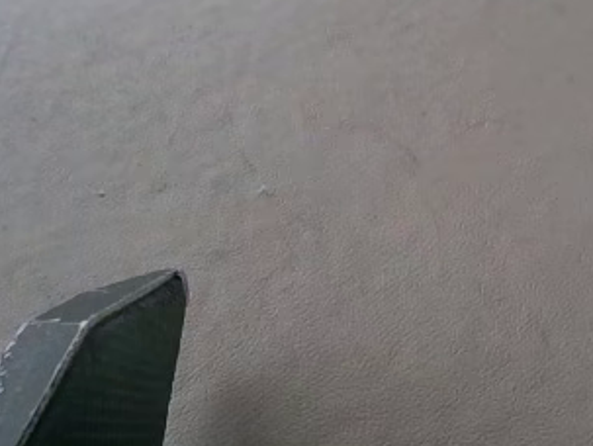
Relative to the camera, is the point at (351, 443) nearer than the point at (572, 200)? (yes/no)
Answer: Yes.
Compute the depth of the point at (588, 445) in camera coordinates. Answer in cm.
Answer: Around 10.2 cm.
Where along the depth axis is the point at (45, 321), counting from the camera, in cm?
Answer: Around 7.9 cm.
Say the depth of the point at (71, 355). Answer in cm.
Answer: Around 7.2 cm.
What's the camera's distance to the point at (550, 443), in cm?
Answer: Around 10.3 cm.
Range to the point at (63, 167), in cm?
Answer: Around 14.0 cm.
